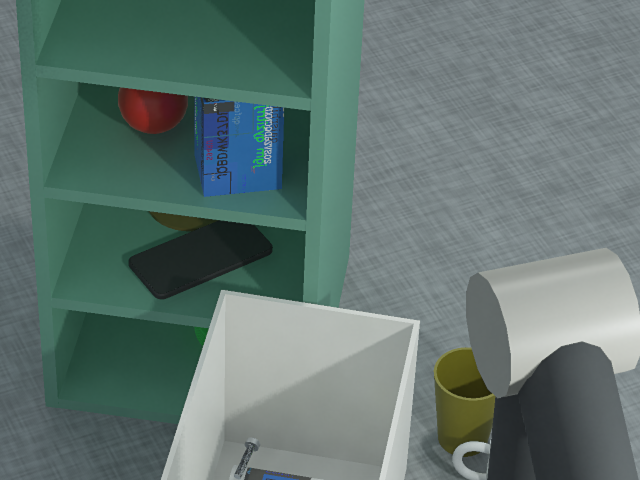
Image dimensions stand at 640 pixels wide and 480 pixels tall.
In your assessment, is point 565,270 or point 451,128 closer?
point 565,270

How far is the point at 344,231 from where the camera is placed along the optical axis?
2444 mm

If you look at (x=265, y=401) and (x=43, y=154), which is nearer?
(x=43, y=154)

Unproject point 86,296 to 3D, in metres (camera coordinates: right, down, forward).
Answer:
(-0.239, 0.058, 2.265)

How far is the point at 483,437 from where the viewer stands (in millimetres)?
2327

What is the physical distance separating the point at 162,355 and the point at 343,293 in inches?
9.15

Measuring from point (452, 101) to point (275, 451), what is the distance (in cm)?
63.1

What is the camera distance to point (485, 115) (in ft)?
9.05

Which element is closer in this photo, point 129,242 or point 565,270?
point 565,270

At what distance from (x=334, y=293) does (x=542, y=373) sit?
0.93 meters

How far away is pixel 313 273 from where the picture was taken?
7.158 ft

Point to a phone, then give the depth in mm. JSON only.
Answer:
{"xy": [199, 257], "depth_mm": 2301}

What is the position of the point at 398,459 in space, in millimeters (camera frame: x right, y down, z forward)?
(77, 216, 2174)

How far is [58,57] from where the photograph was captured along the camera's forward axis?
6.775 feet

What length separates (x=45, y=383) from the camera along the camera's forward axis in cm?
235.0

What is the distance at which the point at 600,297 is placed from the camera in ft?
4.96

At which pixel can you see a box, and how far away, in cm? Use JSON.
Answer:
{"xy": [238, 146], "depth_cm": 211.9}

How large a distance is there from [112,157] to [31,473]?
1.169 feet

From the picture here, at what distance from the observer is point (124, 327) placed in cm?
244.6
